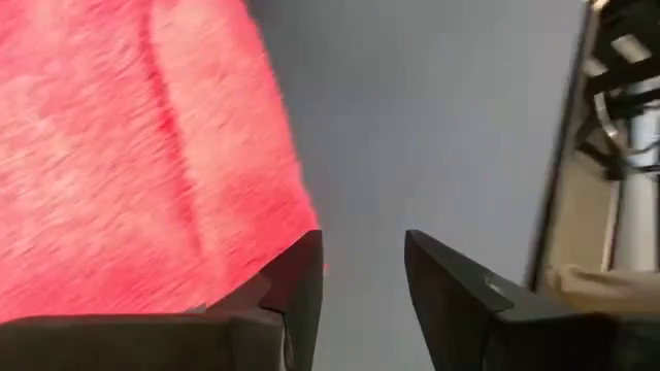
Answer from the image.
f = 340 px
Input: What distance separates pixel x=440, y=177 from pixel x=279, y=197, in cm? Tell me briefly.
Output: The direct distance between pixel x=440, y=177 and pixel x=279, y=197 works out to 9.5 centimeters.
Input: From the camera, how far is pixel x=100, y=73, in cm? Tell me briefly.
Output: The camera sees pixel x=100, y=73 at a depth of 12.0 centimeters.
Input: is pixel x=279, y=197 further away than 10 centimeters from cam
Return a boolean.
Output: True
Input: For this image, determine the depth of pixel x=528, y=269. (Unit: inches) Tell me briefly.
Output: Relative to the camera, pixel x=528, y=269 sits at a depth of 8.0 inches.
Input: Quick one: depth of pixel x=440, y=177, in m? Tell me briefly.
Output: The camera is separated from pixel x=440, y=177 by 0.186 meters.
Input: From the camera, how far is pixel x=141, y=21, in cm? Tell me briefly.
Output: The distance from the camera to pixel x=141, y=21 is 12.5 centimeters.
